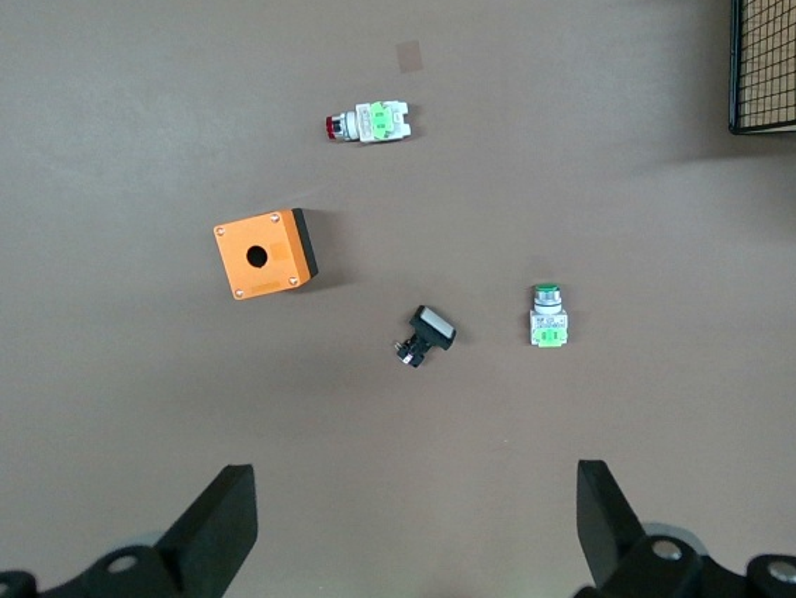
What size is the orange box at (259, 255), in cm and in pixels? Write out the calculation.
True size ≈ 8.5 cm
Edge pixels: (224, 264), (309, 244)
Size in the image = sqrt((309 - 224)^2 + (264 - 244)^2) = 87 px
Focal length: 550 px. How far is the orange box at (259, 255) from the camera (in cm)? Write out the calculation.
Depth = focal length * true size / size in the image = 550 * 8.5 / 87 = 53.7 cm
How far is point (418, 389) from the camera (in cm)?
61.8
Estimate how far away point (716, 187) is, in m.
0.562
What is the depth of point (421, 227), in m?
0.585
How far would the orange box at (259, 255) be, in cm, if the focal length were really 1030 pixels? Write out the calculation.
Depth = focal length * true size / size in the image = 1030 * 8.5 / 87 = 100.6 cm
